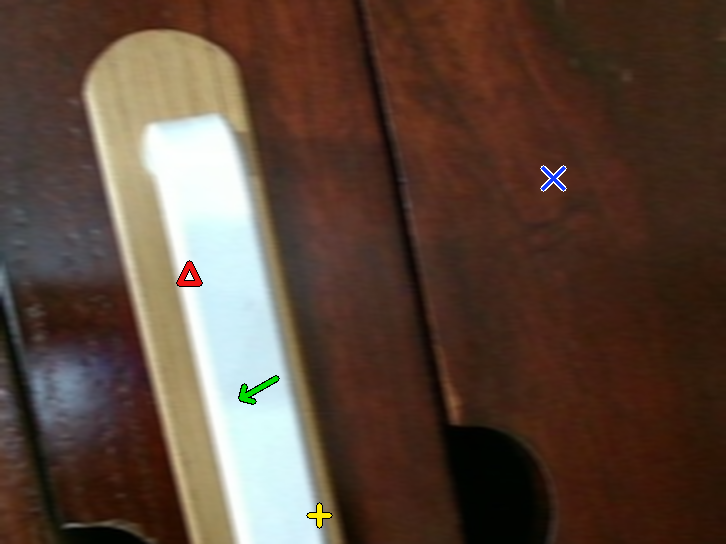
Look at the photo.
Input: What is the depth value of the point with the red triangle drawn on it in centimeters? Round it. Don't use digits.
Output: thirteen centimetres
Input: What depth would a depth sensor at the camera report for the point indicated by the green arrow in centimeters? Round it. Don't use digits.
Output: thirteen centimetres
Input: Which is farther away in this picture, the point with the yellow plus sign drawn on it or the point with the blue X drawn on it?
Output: the point with the blue X drawn on it
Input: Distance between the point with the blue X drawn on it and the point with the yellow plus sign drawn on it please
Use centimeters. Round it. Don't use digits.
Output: nine centimetres
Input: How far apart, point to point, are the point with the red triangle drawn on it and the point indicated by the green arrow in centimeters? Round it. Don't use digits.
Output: two centimetres
